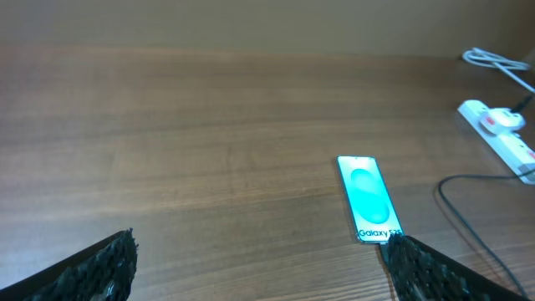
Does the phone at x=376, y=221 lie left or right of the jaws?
Right.
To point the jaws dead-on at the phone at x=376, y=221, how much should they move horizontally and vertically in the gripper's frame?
Right: 15.4 cm and down: 18.5 cm.
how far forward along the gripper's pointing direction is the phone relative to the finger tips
Approx. 23.0 cm.
